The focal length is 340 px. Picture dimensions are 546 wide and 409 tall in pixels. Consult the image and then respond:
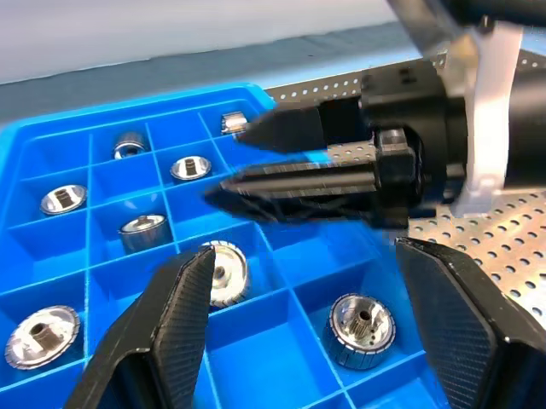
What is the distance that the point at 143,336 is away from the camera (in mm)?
63

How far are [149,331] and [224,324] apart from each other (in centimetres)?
13.3

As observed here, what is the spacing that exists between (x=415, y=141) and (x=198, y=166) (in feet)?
0.653

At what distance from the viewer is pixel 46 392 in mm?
159

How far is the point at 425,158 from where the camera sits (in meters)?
0.115

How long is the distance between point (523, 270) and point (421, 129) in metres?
0.209

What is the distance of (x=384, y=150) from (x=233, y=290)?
134 mm

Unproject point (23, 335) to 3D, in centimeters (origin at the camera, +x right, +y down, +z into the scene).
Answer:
(-13.4, 6.9, 17.7)

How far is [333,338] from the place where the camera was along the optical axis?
190 mm

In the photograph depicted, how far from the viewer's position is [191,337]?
78 mm

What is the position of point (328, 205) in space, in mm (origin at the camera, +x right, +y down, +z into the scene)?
(22, -1, 135)

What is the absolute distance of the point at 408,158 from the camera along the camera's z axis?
0.114 metres

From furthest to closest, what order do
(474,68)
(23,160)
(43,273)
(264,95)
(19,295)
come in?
(264,95) > (23,160) > (43,273) > (19,295) > (474,68)

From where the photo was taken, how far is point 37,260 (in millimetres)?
239

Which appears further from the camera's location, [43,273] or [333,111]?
[43,273]

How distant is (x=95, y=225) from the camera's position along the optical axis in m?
0.233

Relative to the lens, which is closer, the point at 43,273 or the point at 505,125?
the point at 505,125

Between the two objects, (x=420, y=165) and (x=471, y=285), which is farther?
(x=420, y=165)

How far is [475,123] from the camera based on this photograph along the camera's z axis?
0.351 ft

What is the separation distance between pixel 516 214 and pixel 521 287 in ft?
0.286

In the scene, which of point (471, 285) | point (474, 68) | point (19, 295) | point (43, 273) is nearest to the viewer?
point (471, 285)

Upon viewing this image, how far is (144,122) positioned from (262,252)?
183 mm

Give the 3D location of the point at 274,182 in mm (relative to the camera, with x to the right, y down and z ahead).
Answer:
(0, -10, 140)
